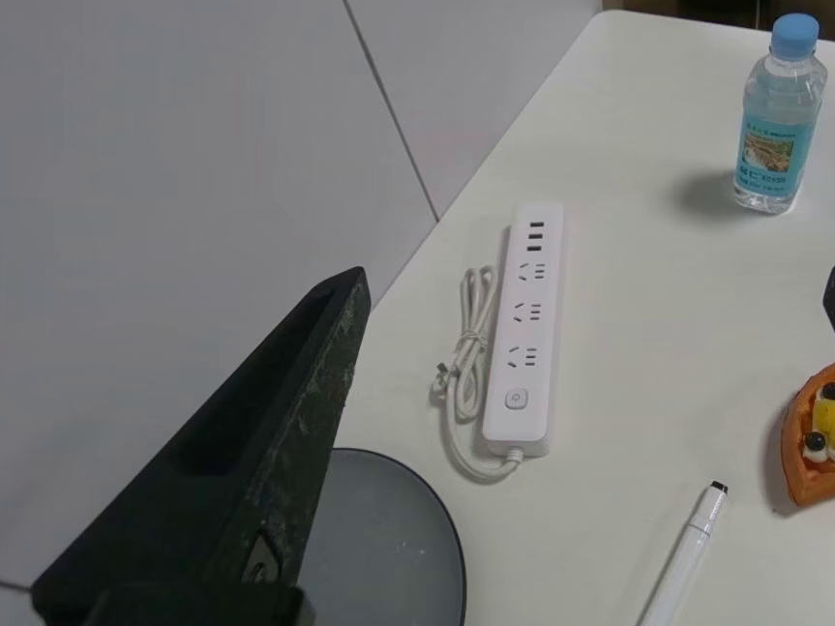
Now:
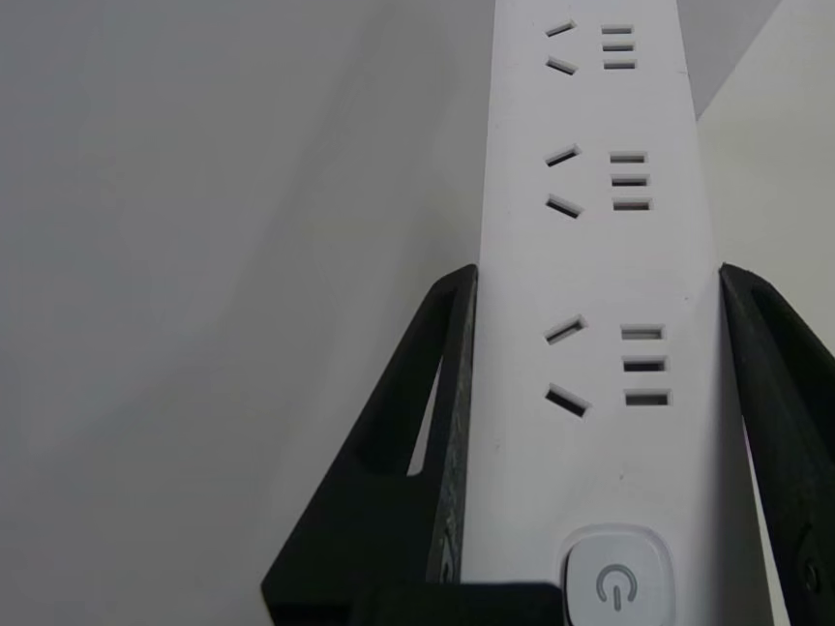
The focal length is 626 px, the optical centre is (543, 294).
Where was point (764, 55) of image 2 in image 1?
[552, 91]
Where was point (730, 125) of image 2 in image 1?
[520, 148]
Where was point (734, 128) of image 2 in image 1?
[523, 151]
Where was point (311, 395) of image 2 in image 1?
[156, 363]
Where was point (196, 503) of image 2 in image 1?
[67, 442]
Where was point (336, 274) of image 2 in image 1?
[171, 275]
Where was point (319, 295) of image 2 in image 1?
[159, 290]
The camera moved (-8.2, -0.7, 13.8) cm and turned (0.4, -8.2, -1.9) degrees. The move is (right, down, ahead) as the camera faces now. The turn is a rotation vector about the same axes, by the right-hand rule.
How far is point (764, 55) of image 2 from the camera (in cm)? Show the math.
Same point in image 1: (552, 91)
Lens distortion: small
Corrected for the turn = (552, 91) rotated by (-0.4, 8.2, 1.9) degrees = (649, 95)
Shift in x = 649 − 764 = -115 px
Pixels from centre = 649 − 543 = 106 px
Depth = (focal length × move right − pixels from centre × move ahead) ÷ shift = (626 × (-8.2) − 106 × 13.8) ÷ (-115) = (-5133.2 − 1462.8) ÷ (-115) = -6596 ÷ (-115) = 57.4 cm
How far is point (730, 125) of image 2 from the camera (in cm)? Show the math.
Same point in image 1: (520, 148)
Lens distortion: small
Corrected for the turn = (520, 148) rotated by (-0.4, 8.2, 1.9) degrees = (615, 153)
Shift in x = 615 − 730 = -115 px
Pixels from centre = 615 − 543 = 72 px
Depth = (focal length × move right − pixels from centre × move ahead) ÷ shift = (626 × (-8.2) − 72 × 13.8) ÷ (-115) = (-5133.2 − 993.6) ÷ (-115) = -6126.8 ÷ (-115) = 53.3 cm
